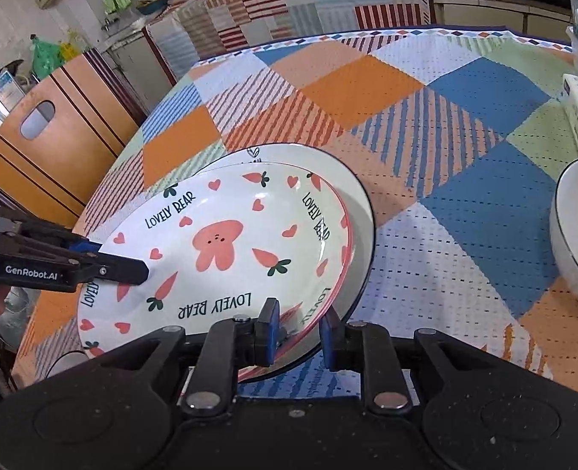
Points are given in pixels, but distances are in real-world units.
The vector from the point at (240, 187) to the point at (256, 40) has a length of 1.295 m.
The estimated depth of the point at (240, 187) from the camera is 0.235 m.
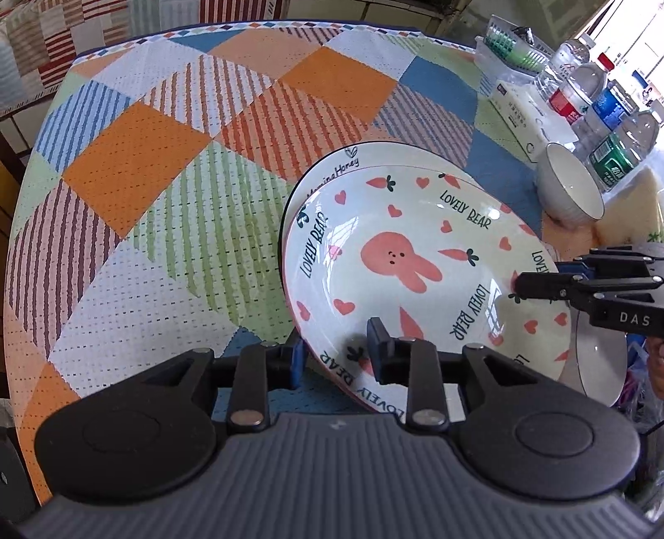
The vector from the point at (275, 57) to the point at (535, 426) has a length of 0.435 m.
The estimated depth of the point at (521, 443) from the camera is 0.045 m.
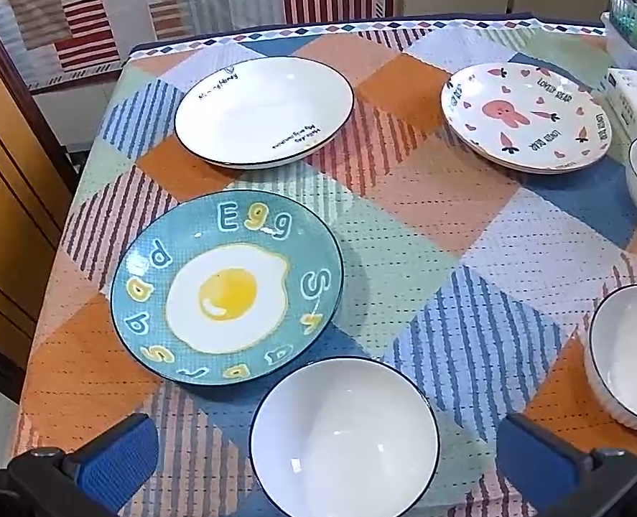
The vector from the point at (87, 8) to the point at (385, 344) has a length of 1.411 m.
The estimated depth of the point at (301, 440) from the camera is 0.360 m.
